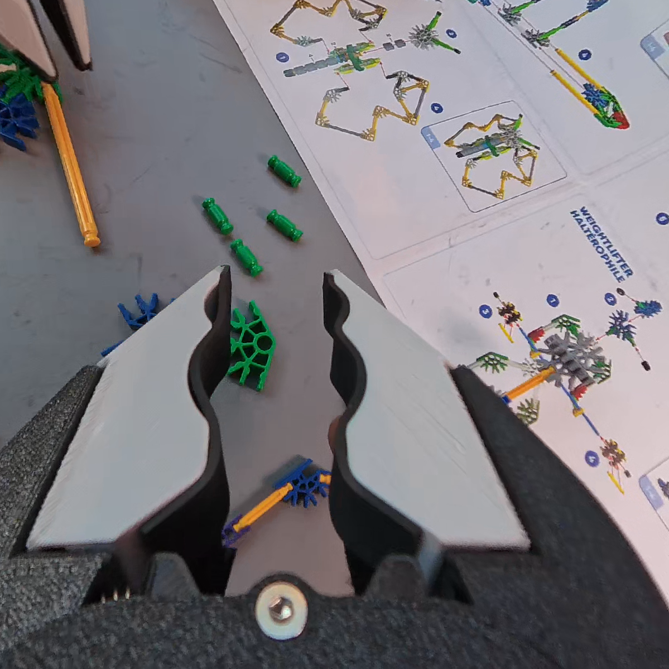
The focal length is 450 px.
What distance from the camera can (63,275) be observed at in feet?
0.561

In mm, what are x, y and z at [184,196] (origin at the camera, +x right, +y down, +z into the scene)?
(-69, -64, 197)

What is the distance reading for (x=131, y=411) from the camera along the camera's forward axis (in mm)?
80

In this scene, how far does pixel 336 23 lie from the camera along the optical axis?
0.830ft

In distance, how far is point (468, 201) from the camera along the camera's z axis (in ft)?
0.786

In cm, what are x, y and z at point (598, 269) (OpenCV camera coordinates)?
(13.4, -3.4, 24.9)

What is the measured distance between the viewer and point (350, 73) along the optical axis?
24.5cm

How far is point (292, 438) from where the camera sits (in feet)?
0.588

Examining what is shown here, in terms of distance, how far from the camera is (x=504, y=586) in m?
0.062

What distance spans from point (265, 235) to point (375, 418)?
0.138 metres

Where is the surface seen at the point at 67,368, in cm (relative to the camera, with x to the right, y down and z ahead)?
(-10.3, 1.3, 16.2)

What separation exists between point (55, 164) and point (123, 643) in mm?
201

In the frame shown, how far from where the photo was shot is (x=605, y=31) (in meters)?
0.276

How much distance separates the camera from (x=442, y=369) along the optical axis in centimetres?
9.8
